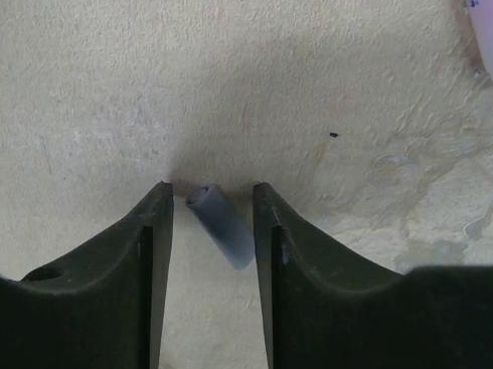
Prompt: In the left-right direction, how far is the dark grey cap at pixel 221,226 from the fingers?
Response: right 0.003 m

